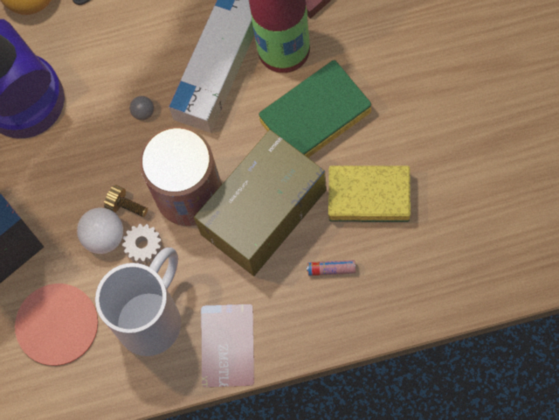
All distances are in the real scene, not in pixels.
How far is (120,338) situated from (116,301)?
0.056 metres

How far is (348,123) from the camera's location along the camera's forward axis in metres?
1.431

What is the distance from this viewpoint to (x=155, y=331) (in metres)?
1.303

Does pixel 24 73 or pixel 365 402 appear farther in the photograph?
pixel 365 402

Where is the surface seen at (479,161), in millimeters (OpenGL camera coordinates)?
(216, 52, -1426)

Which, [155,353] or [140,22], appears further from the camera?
[140,22]

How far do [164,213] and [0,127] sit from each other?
0.208 meters

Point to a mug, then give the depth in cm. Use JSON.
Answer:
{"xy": [140, 304], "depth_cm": 139.6}

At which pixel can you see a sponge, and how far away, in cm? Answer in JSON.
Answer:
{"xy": [369, 193], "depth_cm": 139.7}

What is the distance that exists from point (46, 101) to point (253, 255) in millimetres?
297

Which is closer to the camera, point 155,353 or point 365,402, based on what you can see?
point 155,353

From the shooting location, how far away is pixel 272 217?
4.439ft

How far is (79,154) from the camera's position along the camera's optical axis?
1.457m

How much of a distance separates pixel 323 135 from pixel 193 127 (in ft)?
0.484

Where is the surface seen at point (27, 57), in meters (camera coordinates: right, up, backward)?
(-0.261, 0.158, -1.369)

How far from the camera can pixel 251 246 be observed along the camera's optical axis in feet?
4.412

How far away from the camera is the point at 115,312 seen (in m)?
1.374

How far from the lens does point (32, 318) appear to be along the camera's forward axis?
4.589ft

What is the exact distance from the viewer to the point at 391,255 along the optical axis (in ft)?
4.593
